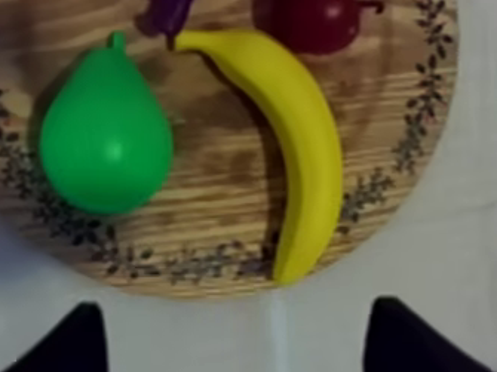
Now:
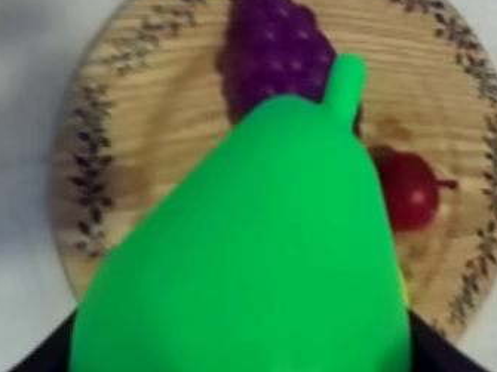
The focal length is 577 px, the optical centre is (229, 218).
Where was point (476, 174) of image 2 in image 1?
[408, 3]
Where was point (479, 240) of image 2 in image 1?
[421, 77]
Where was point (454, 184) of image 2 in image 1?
[381, 7]
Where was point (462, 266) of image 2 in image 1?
[403, 106]
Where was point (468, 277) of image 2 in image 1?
[412, 119]
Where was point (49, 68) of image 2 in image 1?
out of view
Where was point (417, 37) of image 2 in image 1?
out of view
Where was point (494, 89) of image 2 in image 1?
out of view
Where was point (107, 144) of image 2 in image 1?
out of view
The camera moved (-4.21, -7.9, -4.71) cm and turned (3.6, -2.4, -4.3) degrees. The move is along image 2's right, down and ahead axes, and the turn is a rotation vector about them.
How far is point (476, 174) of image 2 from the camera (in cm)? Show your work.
Same point in image 1: (408, 3)
Lens distortion: too large to triangulate
Estimated depth ≈ 40.6 cm
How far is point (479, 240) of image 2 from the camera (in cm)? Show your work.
Same point in image 1: (421, 77)
Lens distortion: too large to triangulate
Estimated depth ≈ 41.3 cm
